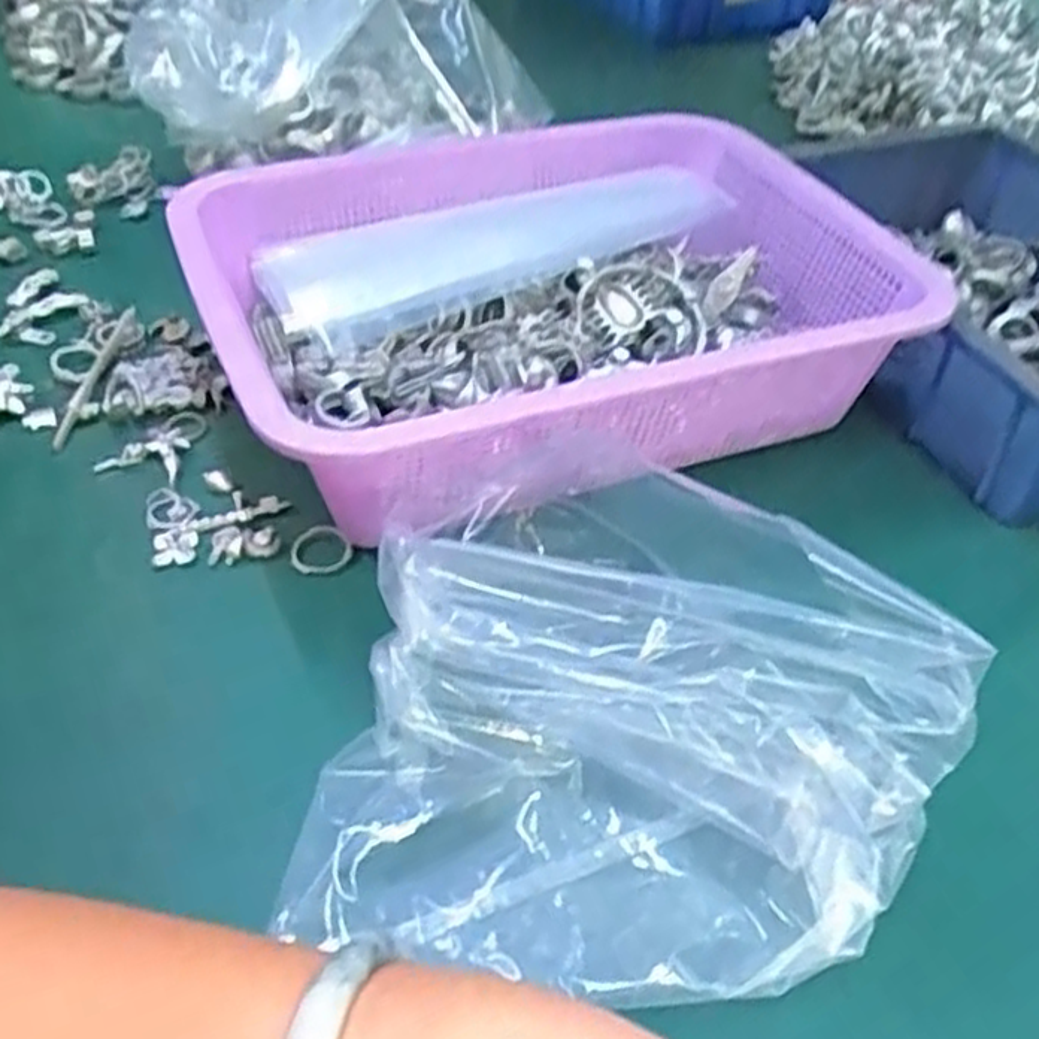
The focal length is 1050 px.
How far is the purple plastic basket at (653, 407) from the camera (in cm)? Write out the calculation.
Opposite edges: (260, 433), (941, 267)
Actual span ≈ 33.0 cm
Apparent span = sqrt((941 - 260)^2 + (433 - 267)^2) = 701 px
Depth = focal length * actual span / apparent span = 1050 * 33.0 / 701 = 49.4 cm
